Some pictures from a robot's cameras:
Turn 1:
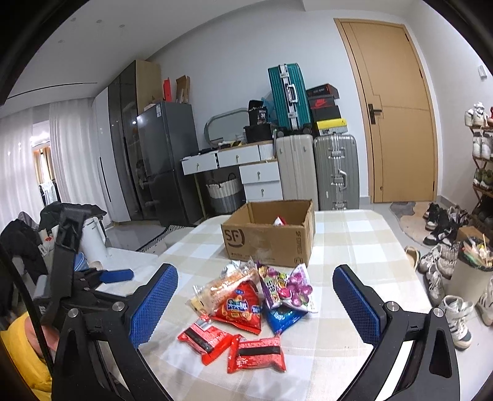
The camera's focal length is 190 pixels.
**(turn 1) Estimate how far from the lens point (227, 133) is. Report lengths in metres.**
2.28

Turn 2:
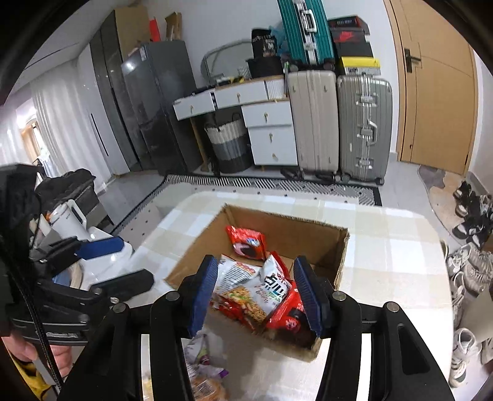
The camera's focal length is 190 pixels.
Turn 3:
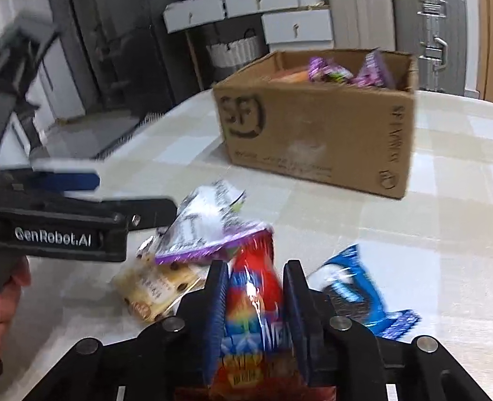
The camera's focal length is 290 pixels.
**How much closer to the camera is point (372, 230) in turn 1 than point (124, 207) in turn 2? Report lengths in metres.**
1.42

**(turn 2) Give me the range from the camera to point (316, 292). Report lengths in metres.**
0.08

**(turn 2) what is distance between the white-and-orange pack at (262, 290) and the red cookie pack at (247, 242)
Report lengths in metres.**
0.10

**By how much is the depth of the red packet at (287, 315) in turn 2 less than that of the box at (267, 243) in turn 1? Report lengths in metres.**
0.25

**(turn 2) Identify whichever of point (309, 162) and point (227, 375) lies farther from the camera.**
point (309, 162)

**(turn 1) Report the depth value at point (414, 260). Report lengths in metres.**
0.90

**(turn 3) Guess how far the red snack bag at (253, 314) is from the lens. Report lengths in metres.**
0.11

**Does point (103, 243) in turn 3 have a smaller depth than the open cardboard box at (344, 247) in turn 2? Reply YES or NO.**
YES

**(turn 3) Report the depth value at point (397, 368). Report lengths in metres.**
0.06

